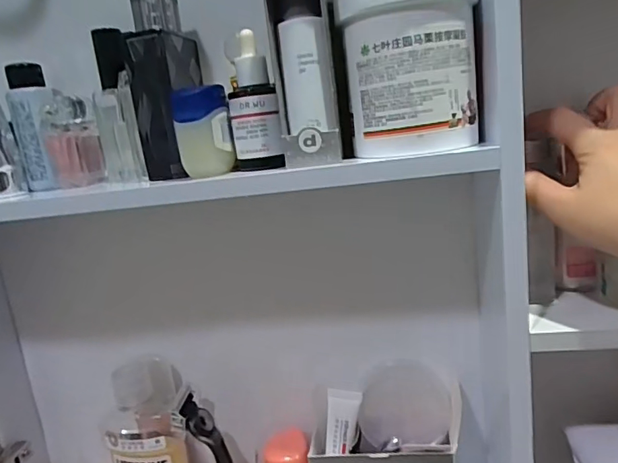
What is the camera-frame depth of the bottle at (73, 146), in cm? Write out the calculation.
Opposite edges: (60, 93), (82, 187)
Actual size parallel to the image plane ≈ 7.9 cm
Apparent size = √((82 − 60)² + (187 − 93)²) = 97 px
Focal length ≈ 490 px
Depth = focal length × actual size ÷ apparent size = 490 × 7.9 ÷ 97 = 39.9 cm
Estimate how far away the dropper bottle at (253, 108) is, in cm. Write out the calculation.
Opposite edges: (244, 28), (261, 170)
Actual size parallel to the image plane ≈ 10.1 cm
Apparent size = √((261 − 244)² + (170 − 28)²) = 143 px
Depth = focal length × actual size ÷ apparent size = 490 × 10.1 ÷ 143 = 34.6 cm
